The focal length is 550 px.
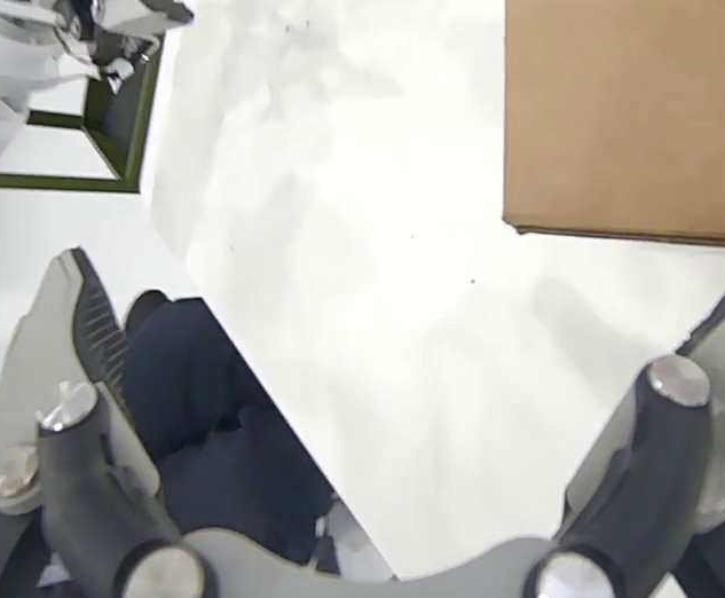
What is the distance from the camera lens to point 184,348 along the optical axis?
745mm

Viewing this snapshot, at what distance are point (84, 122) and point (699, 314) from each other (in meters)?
1.221

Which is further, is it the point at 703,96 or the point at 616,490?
the point at 703,96

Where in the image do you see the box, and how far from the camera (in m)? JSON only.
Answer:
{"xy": [686, 56], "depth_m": 0.111}

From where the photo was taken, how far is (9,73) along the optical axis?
0.334 meters

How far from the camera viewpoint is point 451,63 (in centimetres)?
25.6

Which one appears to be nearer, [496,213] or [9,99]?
[496,213]

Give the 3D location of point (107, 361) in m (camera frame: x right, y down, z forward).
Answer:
(-0.046, 0.011, 0.102)

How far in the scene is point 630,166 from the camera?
126 millimetres

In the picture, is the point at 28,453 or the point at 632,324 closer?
the point at 28,453

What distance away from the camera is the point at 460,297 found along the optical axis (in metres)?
0.275

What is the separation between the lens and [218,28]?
17.03 inches

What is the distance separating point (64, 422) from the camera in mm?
85

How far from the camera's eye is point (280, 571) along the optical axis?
0.067m

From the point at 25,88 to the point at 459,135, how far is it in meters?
0.294

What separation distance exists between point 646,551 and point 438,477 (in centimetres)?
25.1

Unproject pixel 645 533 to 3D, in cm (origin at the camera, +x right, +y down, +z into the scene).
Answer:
(3.2, 2.6, 6.3)

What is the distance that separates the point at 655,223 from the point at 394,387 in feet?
0.705
